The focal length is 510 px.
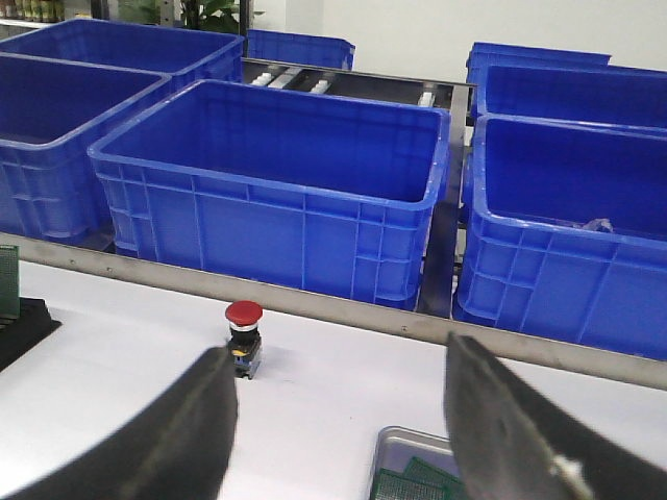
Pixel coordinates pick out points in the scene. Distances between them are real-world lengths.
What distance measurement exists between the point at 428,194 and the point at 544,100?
59.7 centimetres

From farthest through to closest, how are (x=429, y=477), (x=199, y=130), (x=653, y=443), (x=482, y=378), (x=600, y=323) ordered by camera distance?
(x=199, y=130) → (x=600, y=323) → (x=653, y=443) → (x=429, y=477) → (x=482, y=378)

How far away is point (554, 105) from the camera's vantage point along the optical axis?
1019 mm

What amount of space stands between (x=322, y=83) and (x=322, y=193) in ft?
3.08

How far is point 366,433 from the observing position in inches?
19.15

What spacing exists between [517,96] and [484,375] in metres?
1.04

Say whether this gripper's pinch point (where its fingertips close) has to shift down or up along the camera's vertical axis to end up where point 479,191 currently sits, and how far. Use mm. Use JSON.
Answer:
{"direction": "up", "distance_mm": 84}

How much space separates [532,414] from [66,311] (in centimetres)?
65.2

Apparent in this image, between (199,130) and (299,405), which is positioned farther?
(199,130)

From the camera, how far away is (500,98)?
1.04 metres

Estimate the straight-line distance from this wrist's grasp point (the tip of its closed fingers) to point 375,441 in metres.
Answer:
0.40

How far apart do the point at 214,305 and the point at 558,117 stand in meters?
0.77

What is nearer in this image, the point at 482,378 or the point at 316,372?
the point at 482,378

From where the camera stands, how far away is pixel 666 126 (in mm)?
984

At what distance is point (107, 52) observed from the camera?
3.980 feet

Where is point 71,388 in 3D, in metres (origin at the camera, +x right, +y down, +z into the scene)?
(-0.257, 0.149, 0.514)

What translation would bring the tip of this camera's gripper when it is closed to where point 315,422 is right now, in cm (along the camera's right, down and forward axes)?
(-1.8, 14.5, 37.7)

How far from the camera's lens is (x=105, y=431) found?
0.47 meters

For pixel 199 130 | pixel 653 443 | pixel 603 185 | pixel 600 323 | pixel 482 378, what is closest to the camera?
pixel 482 378

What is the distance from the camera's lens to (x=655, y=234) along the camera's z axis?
2.610 feet

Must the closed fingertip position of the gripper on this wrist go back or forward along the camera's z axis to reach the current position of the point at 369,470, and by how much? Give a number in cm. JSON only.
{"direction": "forward", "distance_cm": 33.4}

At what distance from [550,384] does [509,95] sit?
654 mm

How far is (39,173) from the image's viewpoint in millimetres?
657

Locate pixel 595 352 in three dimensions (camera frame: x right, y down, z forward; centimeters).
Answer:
(29.5, 12.7, 57.6)

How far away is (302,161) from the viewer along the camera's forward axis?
0.88 m

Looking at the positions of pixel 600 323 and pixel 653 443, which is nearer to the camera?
pixel 653 443

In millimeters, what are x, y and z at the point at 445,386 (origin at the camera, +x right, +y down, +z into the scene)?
(26, 33, 115)
